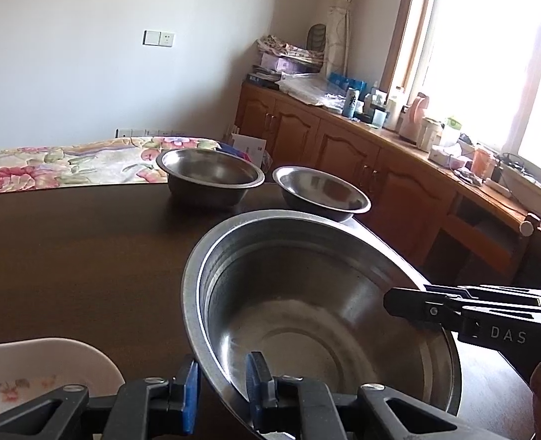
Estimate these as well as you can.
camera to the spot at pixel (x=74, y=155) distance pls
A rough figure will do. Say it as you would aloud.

One hundred thirteen centimetres

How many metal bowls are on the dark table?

There are three metal bowls.

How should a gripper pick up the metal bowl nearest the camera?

Grip it firmly by the rim and keep it level while lifting.

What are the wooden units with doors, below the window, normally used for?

Storing household items

